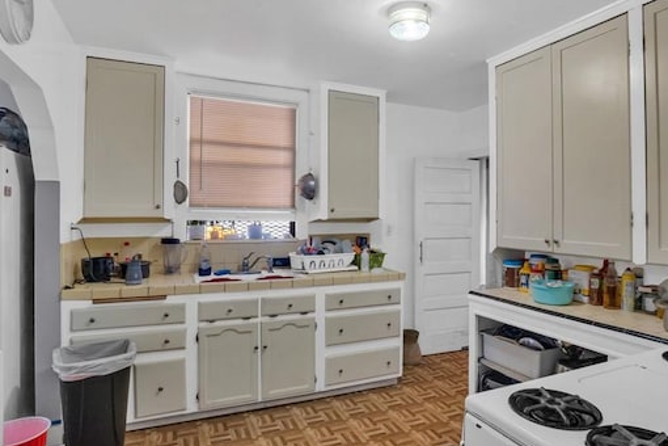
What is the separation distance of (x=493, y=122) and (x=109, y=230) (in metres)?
2.89

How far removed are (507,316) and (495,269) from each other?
146 centimetres

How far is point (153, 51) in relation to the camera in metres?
3.01

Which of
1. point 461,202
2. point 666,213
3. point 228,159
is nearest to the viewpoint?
point 666,213

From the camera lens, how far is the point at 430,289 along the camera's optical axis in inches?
171

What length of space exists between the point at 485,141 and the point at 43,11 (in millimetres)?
3662

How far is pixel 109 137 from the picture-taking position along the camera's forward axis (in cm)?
301

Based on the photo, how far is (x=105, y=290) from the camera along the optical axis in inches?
108

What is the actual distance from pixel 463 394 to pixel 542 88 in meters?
2.33

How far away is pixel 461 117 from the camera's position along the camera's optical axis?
4632 mm

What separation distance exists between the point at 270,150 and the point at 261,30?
4.17 feet

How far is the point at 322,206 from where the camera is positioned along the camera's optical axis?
143 inches

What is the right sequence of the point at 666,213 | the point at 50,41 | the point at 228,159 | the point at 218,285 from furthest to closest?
1. the point at 228,159
2. the point at 218,285
3. the point at 50,41
4. the point at 666,213

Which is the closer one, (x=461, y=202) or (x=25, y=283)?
(x=25, y=283)

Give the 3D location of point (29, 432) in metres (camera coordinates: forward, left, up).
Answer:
(1.21, 0.80, -0.55)

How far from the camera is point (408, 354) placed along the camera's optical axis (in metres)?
4.01

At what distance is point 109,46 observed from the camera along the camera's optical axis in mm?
2915

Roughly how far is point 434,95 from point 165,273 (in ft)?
9.19

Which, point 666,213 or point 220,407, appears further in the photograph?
point 220,407

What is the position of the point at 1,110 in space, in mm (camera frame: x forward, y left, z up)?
(2631, 1955, 666)

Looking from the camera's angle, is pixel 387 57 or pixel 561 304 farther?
pixel 387 57

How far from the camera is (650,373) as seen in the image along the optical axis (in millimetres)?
1429

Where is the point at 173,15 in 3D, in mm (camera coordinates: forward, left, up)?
(2433, 899, 1171)
